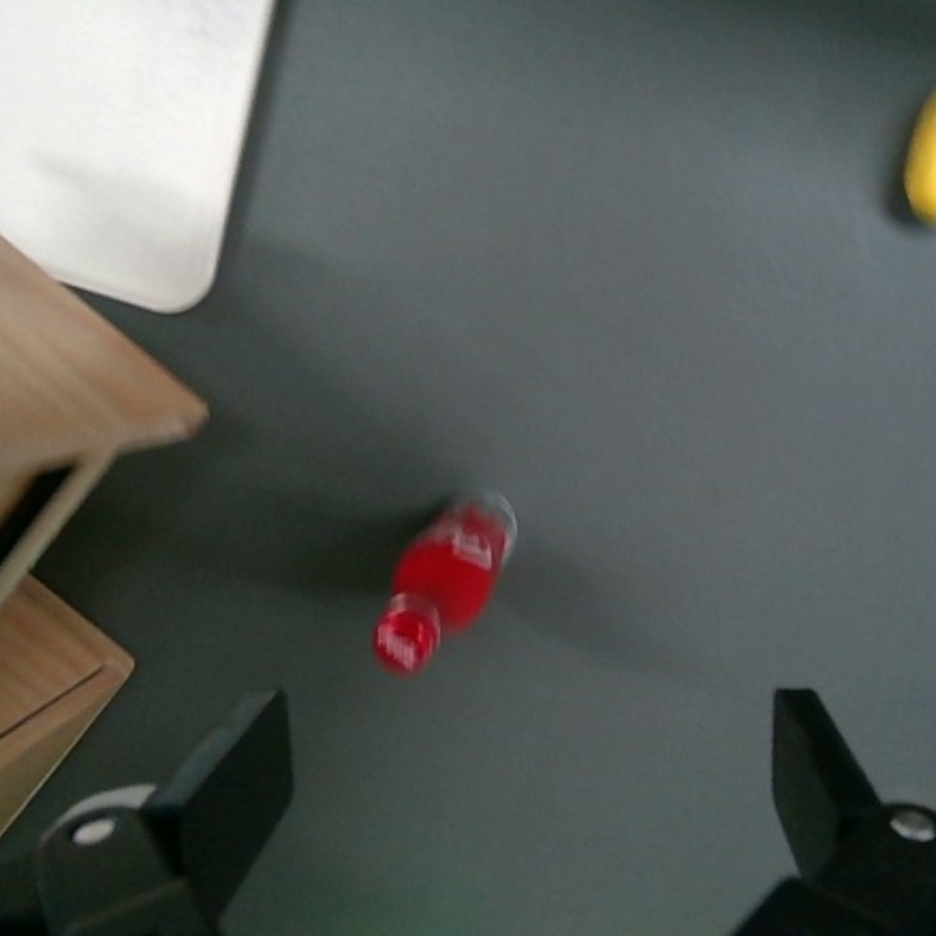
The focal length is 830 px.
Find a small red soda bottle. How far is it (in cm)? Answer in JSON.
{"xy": [447, 571], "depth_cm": 43.2}
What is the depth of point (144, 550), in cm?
57.9
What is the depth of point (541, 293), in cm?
53.3
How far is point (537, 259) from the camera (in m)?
0.530
